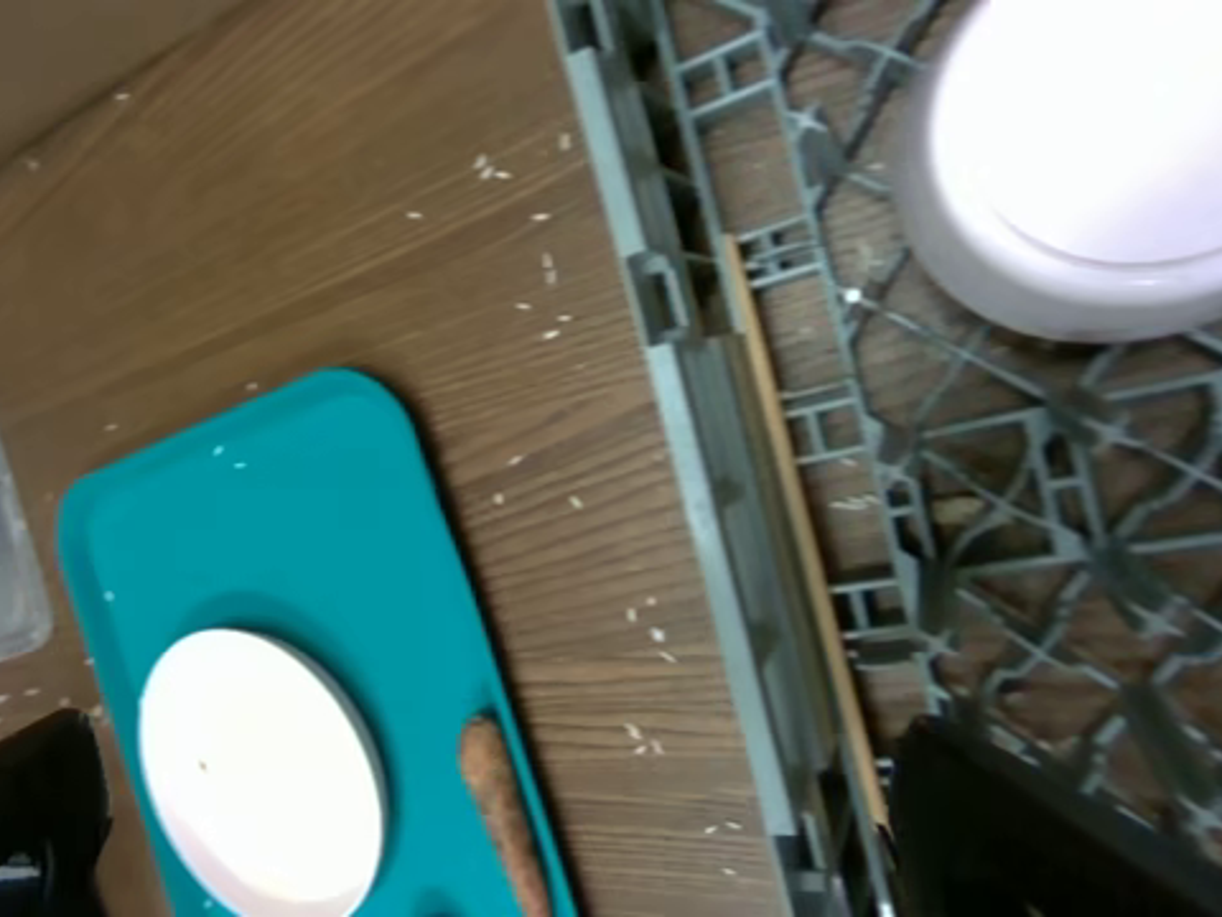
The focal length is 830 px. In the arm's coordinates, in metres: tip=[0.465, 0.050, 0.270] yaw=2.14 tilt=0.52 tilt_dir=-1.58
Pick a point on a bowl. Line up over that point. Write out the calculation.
Bowl: at (1113, 154)
Where the gripper would land: (778, 461)
Error right in the picture: about 0.083 m
Error up in the picture: about 0.093 m
Picture right, in the arm's axes = (cos(yaw), sin(yaw)) = (cos(2.14), sin(2.14)) = (-0.539, 0.842)
Picture up, in the arm's axes = (-sin(yaw), cos(yaw)) = (-0.842, -0.539)
Move = error right * picture right + error up * picture up = 0.083 * (-0.539, 0.842) + 0.093 * (-0.842, -0.539) = (-0.123, 0.020) m
Target = tip + move = (0.465, 0.050) + (-0.123, 0.020) = (0.342, 0.070) m
Length of the move = sqrt((-0.123)^2 + 0.020^2) = 0.125 m
Lined up already (within 0.02 m)? 0.125 >= 0.02, so no
